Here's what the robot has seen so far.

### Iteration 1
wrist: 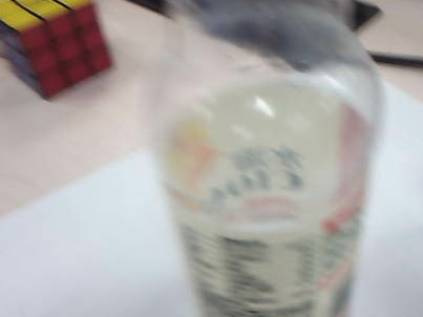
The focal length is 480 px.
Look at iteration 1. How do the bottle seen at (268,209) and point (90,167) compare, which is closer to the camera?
bottle seen at (268,209)

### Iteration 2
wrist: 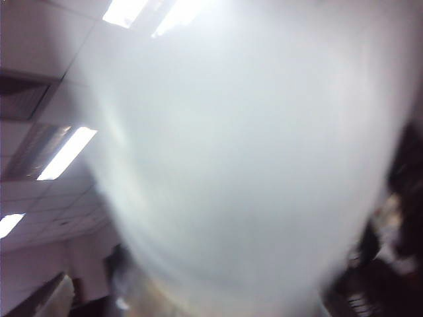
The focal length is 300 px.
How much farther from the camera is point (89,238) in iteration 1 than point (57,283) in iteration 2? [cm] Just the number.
17.2

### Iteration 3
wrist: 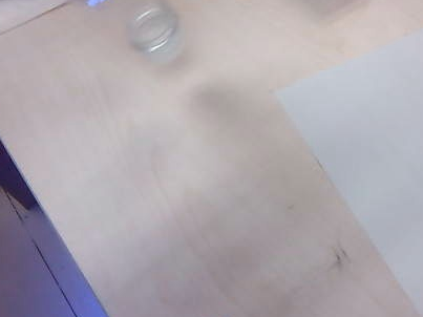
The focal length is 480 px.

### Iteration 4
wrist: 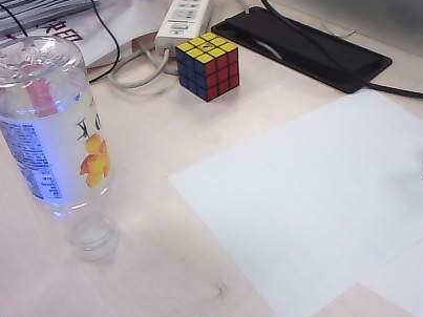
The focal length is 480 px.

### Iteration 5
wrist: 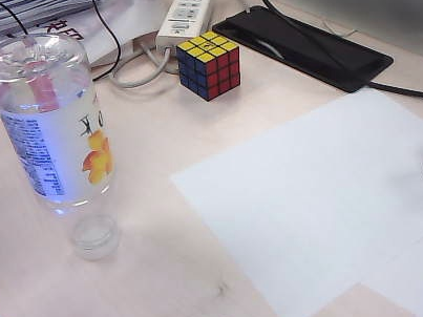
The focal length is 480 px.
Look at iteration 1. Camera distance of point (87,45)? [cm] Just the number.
35.6
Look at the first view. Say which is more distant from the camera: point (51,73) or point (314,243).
point (51,73)
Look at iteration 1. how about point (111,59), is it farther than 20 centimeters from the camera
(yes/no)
yes
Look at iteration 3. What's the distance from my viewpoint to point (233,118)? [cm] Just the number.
38.2
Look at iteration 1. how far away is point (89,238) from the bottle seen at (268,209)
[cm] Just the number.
16.5
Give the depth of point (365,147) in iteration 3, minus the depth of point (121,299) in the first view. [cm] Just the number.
11.6
